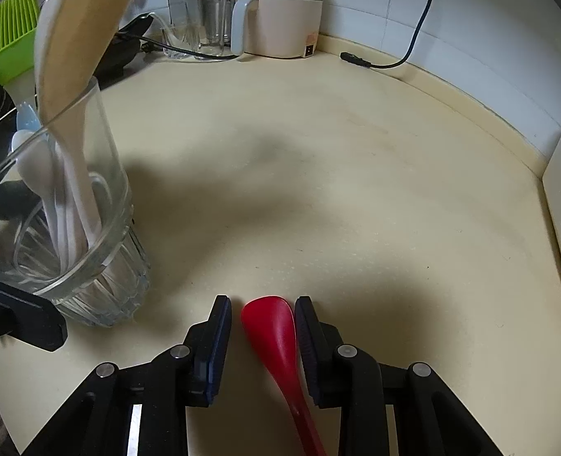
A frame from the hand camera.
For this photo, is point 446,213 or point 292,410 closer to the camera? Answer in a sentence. It's point 292,410.
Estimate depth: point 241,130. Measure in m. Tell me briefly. Maybe 0.238 m.
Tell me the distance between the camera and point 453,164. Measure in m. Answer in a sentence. It's 0.245 m away.
